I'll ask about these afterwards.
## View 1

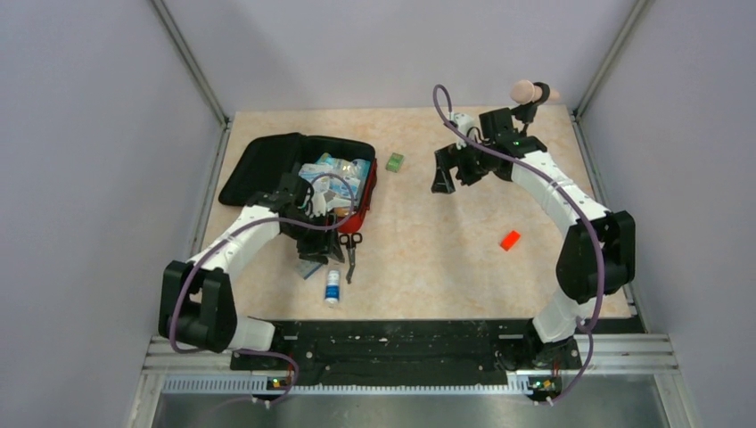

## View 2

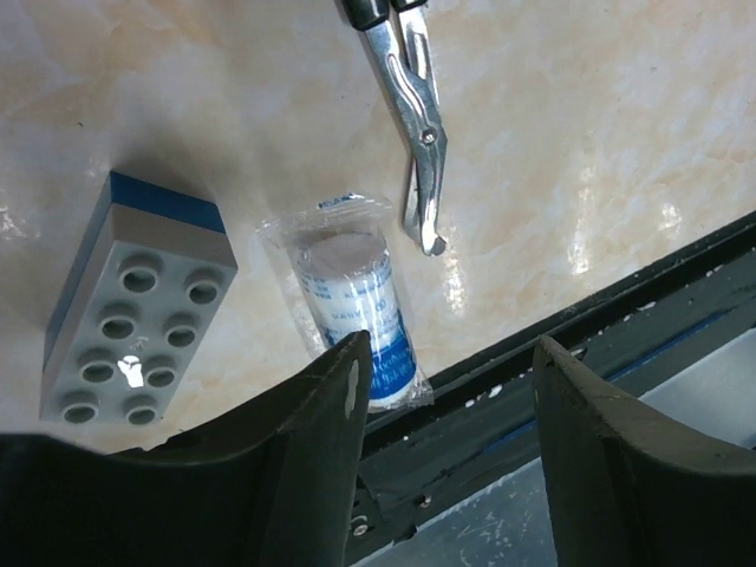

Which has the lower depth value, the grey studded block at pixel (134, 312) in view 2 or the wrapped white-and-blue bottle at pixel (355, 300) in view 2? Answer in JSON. {"value": "grey studded block"}
